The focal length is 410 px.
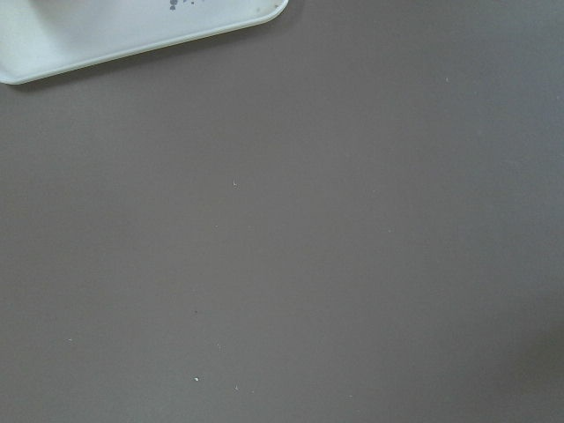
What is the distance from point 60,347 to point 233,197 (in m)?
0.216

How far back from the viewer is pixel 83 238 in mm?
386

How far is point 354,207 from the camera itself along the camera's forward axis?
364 millimetres

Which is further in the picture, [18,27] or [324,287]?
[18,27]

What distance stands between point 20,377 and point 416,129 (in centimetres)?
43.4

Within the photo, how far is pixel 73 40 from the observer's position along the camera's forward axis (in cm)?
39.0

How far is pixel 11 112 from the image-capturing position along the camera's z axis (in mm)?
398

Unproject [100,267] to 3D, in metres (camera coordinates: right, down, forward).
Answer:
(-0.171, 0.050, 0.384)

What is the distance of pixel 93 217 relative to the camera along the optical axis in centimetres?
38.6

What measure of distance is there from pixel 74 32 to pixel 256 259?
0.277 m

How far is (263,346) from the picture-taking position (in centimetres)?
36.7

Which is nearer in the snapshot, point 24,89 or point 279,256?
point 279,256

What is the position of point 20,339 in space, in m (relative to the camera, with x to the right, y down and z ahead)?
(-0.249, 0.120, 0.388)

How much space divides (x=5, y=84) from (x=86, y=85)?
8.4 cm

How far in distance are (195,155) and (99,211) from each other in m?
0.105

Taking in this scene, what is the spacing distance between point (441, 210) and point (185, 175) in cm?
23.2

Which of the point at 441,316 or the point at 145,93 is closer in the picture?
the point at 441,316

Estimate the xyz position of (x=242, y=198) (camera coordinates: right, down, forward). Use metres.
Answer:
(-0.036, -0.014, 0.374)

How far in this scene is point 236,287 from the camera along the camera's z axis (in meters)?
0.371

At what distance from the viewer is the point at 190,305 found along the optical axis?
1.228ft

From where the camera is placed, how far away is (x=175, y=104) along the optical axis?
15.08 inches
